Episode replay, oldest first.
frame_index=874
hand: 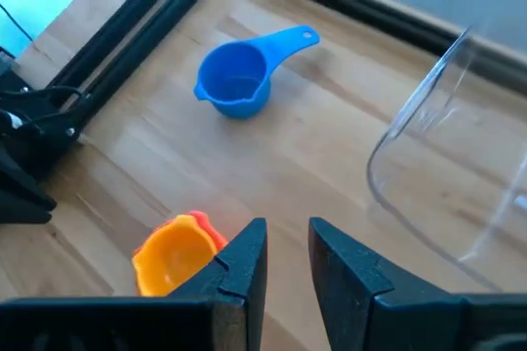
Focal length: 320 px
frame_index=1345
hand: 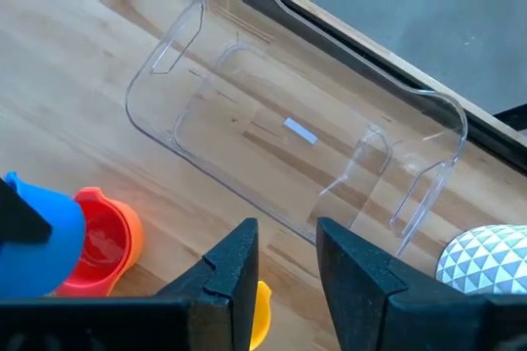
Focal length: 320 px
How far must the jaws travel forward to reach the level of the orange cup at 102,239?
0.178 meters
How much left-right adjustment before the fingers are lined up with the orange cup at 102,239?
0.169 meters left
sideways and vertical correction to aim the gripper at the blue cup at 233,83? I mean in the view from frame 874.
0.043 meters left, 0.028 meters up
